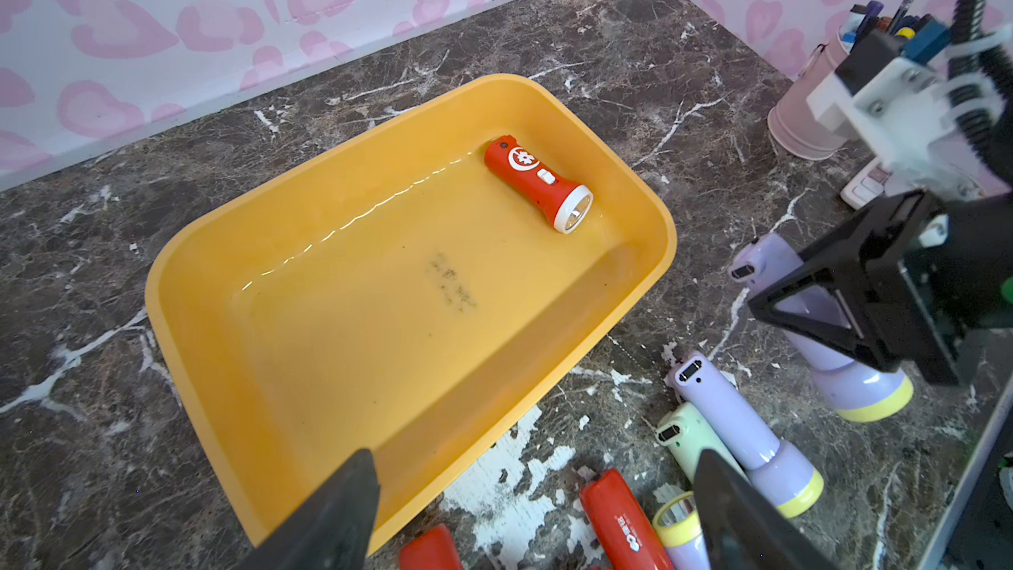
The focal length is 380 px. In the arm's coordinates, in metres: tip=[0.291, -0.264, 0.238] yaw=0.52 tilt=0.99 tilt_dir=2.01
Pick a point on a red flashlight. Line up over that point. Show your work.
Red flashlight: at (635, 552)
Where the gripper would land: (497, 478)
Gap right in the image ≈ 0.090 m
Gap up in the image ≈ -0.040 m
Image right, in the arm's axes = (cos(yaw), sin(yaw)) = (cos(0.52), sin(0.52)) = (0.868, 0.497)
Image up, in the arm's axes = (-sin(yaw), cos(yaw)) = (-0.497, 0.868)
Move = gap right × image right + gap up × image up = 0.090 × (0.868, 0.497) + (-0.040) × (-0.497, 0.868) = (0.098, 0.010) m
New position = tip + move = (0.291, -0.264) + (0.098, 0.010) = (0.389, -0.254) m
Length of the move = √(0.098² + 0.010²) = 0.099 m
Lined up already (within 0.02 m)? 0.099 ≥ 0.02, so no
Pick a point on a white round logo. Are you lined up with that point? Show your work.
White round logo: at (521, 160)
Where the gripper would land: (497, 478)
Gap right in the image ≈ 0.011 m
Gap up in the image ≈ 0.258 m
Image right, in the arm's axes = (cos(yaw), sin(yaw)) = (cos(0.52), sin(0.52)) = (0.868, 0.497)
Image up, in the arm's axes = (-sin(yaw), cos(yaw)) = (-0.497, 0.868)
Move = gap right × image right + gap up × image up = 0.011 × (0.868, 0.497) + 0.258 × (-0.497, 0.868) = (-0.119, 0.229) m
New position = tip + move = (0.291, -0.264) + (-0.119, 0.229) = (0.172, -0.035) m
Length of the move = √((-0.119)² + 0.229²) = 0.258 m
Lined up (within 0.02 m)? 0.258 ≥ 0.02, so no
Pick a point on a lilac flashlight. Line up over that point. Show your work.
Lilac flashlight: at (867, 393)
Where the gripper would land: (497, 478)
Gap right in the image ≈ 0.217 m
Gap up in the image ≈ 0.041 m
Image right, in the arm's axes = (cos(yaw), sin(yaw)) = (cos(0.52), sin(0.52)) = (0.868, 0.497)
Image up, in the arm's axes = (-sin(yaw), cos(yaw)) = (-0.497, 0.868)
Move = gap right × image right + gap up × image up = 0.217 × (0.868, 0.497) + 0.041 × (-0.497, 0.868) = (0.168, 0.143) m
New position = tip + move = (0.291, -0.264) + (0.168, 0.143) = (0.459, -0.121) m
Length of the move = √(0.168² + 0.143²) = 0.221 m
Lined up already (within 0.02 m)? 0.221 ≥ 0.02, so no
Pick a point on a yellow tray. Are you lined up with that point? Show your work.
Yellow tray: at (377, 305)
Where the gripper would land: (497, 478)
Gap right in the image ≈ -0.109 m
Gap up in the image ≈ 0.124 m
Image right, in the arm's axes = (cos(yaw), sin(yaw)) = (cos(0.52), sin(0.52)) = (0.868, 0.497)
Image up, in the arm's axes = (-sin(yaw), cos(yaw)) = (-0.497, 0.868)
Move = gap right × image right + gap up × image up = -0.109 × (0.868, 0.497) + 0.124 × (-0.497, 0.868) = (-0.156, 0.053) m
New position = tip + move = (0.291, -0.264) + (-0.156, 0.053) = (0.135, -0.211) m
Length of the move = √((-0.156)² + 0.053²) = 0.165 m
Lined up (within 0.02 m)? 0.165 ≥ 0.02, so no
